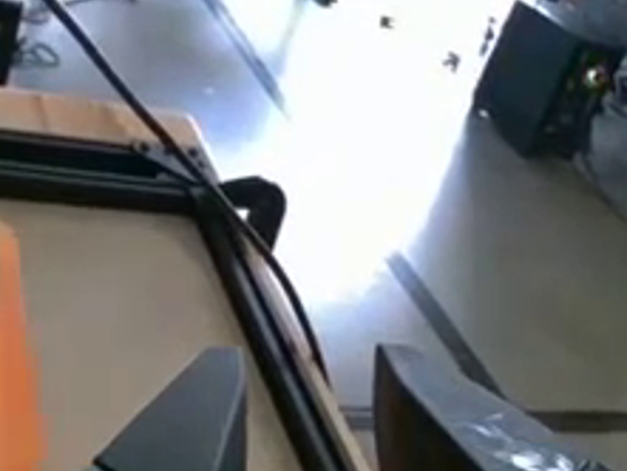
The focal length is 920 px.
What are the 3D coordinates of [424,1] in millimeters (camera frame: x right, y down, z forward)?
(530, -1142, 4563)

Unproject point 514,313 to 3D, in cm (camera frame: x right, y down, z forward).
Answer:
(51.9, 20.3, 245.6)

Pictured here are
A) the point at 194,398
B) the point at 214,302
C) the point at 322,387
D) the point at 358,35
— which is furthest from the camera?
the point at 358,35

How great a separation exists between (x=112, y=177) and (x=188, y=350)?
0.175 m

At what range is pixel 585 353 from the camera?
2404mm

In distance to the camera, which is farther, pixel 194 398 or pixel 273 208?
pixel 273 208

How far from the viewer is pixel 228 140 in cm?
277.4

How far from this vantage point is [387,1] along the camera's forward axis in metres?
4.501

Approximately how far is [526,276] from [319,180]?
25.57 inches

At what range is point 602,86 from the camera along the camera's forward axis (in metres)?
3.444

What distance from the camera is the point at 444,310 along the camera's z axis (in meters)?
2.351

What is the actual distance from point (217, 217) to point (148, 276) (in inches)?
3.56

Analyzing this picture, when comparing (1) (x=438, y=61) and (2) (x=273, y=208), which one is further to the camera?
(1) (x=438, y=61)

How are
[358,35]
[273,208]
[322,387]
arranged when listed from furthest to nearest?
1. [358,35]
2. [273,208]
3. [322,387]

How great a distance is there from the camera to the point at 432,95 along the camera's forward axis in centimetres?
370.5

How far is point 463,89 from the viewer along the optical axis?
3.889 m

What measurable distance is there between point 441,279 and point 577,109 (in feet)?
4.249

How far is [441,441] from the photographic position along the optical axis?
8.8 centimetres

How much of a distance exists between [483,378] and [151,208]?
160.7 centimetres

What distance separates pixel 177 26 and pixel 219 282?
9.866 ft

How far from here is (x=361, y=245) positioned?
2488 mm

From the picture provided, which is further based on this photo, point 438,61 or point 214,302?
point 438,61

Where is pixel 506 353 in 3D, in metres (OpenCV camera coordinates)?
(0.461, 0.284, 2.277)
